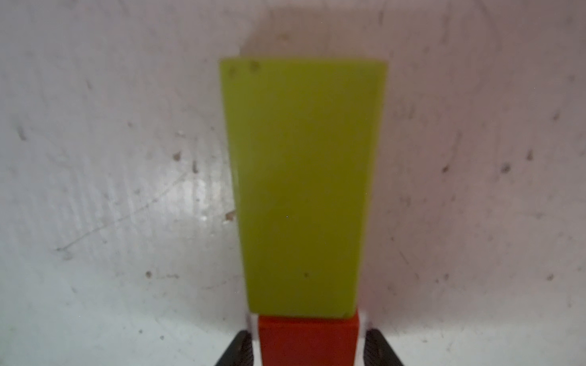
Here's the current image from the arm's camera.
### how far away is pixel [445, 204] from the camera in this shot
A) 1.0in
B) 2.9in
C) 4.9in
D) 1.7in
B)

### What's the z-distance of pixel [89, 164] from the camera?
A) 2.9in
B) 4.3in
A)

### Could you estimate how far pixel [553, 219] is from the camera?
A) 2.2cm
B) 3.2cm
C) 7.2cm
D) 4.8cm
C)

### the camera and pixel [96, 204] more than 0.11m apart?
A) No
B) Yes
A)

